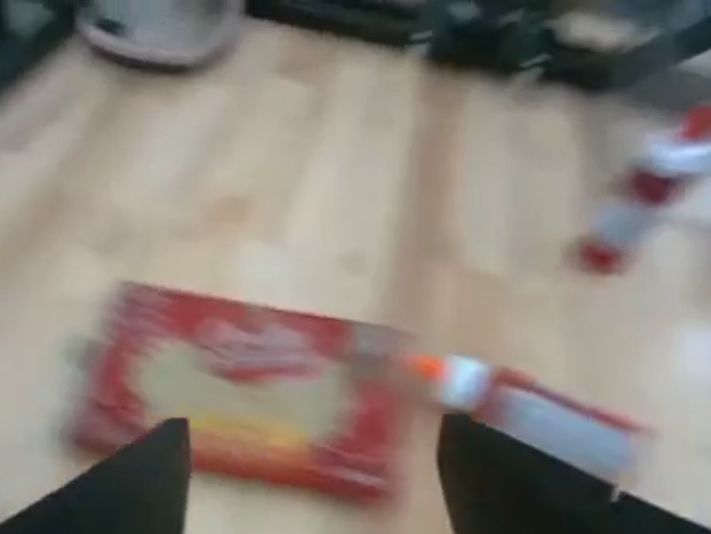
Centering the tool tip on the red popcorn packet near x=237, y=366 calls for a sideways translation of 27 mm left.
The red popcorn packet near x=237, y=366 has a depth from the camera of 315 mm.
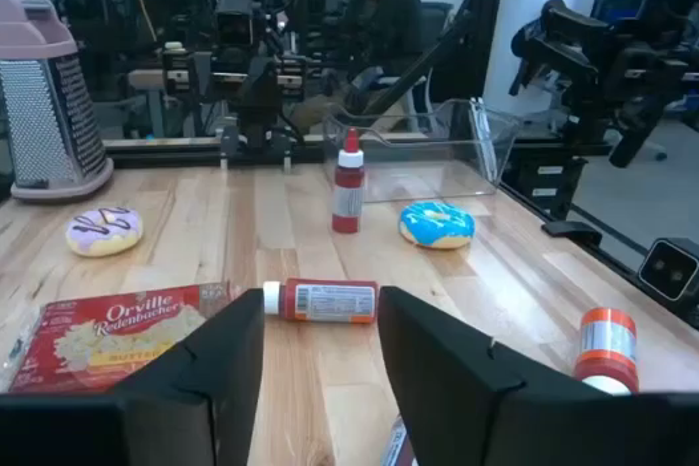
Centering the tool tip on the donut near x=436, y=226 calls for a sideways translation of 153 mm right.
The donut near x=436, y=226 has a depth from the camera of 474 mm.
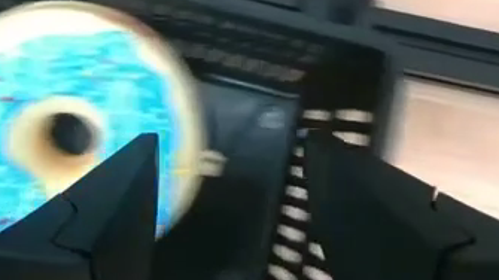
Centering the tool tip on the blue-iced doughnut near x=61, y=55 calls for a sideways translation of 47 mm left.
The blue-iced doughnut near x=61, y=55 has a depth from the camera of 137 mm.
